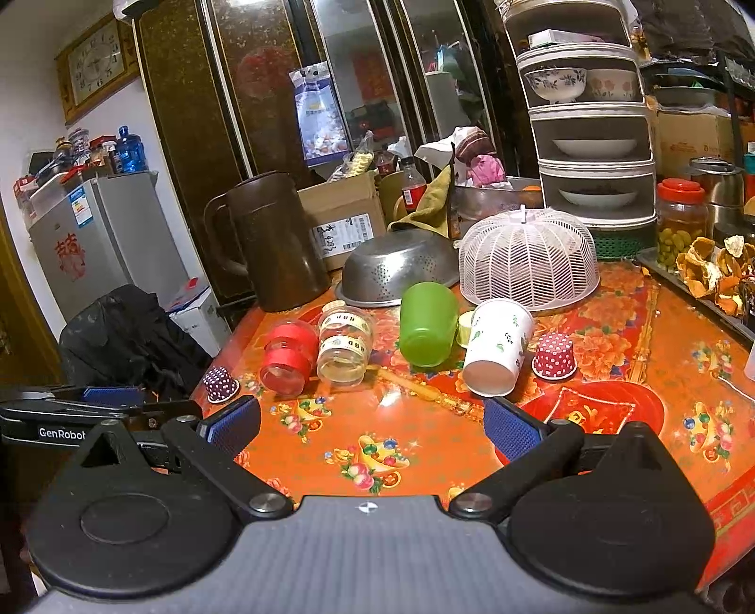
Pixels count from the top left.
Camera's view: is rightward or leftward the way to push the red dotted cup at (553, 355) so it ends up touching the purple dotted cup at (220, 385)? Leftward
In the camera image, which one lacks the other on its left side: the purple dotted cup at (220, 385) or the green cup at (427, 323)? The purple dotted cup
